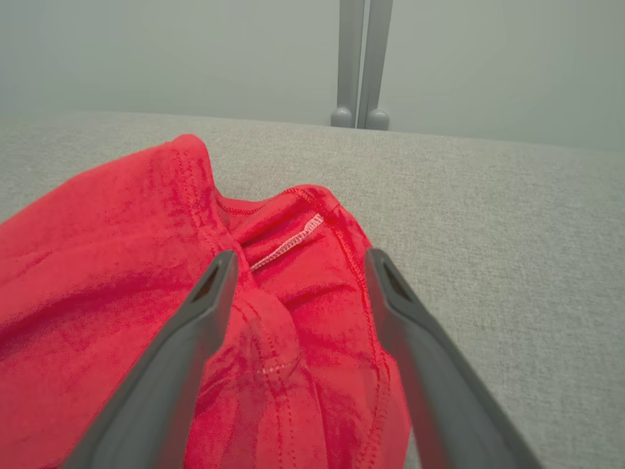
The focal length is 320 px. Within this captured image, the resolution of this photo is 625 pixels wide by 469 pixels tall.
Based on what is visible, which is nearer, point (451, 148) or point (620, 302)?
point (620, 302)

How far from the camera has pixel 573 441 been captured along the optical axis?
14.0 cm

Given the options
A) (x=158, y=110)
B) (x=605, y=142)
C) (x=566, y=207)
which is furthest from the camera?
(x=158, y=110)

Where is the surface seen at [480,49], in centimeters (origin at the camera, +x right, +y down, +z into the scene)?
(24.8, -27.2, 48.3)

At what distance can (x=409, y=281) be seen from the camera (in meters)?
0.19

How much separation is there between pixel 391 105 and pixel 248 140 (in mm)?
362

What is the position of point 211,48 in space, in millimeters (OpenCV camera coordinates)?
(-176, -327, 547)

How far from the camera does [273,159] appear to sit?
27.6cm

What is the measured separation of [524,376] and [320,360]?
97 millimetres

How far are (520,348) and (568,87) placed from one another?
1.691 feet

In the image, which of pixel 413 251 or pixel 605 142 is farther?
pixel 605 142

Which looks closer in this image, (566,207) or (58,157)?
(566,207)

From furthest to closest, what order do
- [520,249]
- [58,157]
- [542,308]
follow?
1. [58,157]
2. [520,249]
3. [542,308]

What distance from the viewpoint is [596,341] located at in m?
0.17

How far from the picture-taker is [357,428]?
0.428 feet

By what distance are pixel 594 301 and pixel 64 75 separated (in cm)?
90.7

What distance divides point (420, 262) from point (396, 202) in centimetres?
5.5

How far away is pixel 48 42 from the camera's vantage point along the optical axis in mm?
586

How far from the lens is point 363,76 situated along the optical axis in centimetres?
54.3

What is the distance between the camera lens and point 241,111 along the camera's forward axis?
627 mm

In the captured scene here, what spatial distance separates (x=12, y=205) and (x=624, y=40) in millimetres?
732

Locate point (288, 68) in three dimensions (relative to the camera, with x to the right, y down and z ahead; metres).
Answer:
(-0.041, -0.288, 0.552)

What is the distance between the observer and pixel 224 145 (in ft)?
0.97
